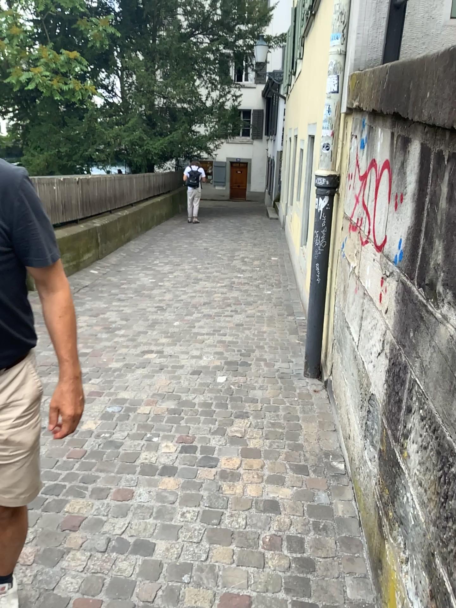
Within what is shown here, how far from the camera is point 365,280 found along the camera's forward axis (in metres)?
1.98

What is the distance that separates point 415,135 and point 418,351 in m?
0.60

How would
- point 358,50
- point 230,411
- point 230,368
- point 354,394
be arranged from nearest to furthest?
point 354,394, point 358,50, point 230,411, point 230,368

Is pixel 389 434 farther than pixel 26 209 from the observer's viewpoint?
Yes

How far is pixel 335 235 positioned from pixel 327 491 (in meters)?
1.46

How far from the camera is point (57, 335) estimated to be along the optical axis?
1.34m

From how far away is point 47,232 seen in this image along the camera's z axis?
1.19 metres

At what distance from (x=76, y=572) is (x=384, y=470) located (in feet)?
3.68

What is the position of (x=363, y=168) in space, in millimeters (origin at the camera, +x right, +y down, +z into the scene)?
(588, -555, 2180)

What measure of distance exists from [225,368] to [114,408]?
905 mm

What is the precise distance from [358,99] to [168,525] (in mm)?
2044

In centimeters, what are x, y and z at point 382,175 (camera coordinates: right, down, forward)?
(57, -45, 187)

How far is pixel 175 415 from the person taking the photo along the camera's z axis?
292 centimetres

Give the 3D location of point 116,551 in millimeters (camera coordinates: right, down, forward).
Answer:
(-411, 943, 1879)

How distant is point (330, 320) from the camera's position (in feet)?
9.99

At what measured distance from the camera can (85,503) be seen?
2.14 m

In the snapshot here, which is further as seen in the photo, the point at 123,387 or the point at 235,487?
the point at 123,387

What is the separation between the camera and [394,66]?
1.55 metres

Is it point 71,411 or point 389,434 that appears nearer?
point 71,411

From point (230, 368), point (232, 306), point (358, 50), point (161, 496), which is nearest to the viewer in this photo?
point (161, 496)

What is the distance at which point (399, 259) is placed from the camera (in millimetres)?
1499

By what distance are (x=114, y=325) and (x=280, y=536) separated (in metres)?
2.82

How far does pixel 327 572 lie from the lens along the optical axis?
1784 mm
